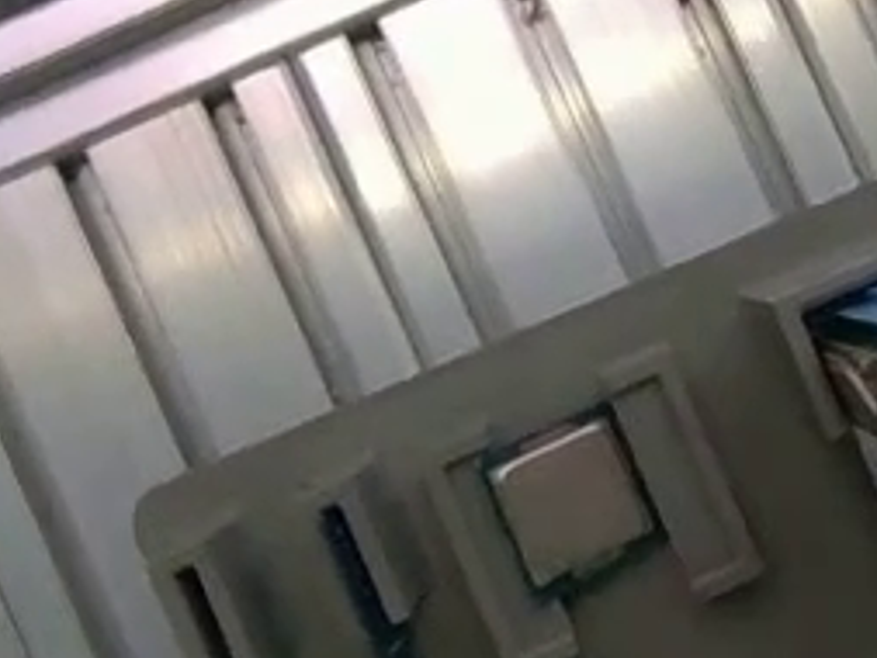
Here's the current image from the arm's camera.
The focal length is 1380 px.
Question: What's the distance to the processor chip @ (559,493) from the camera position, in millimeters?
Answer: 324 mm

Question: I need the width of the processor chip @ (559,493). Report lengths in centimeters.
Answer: 3.2 cm

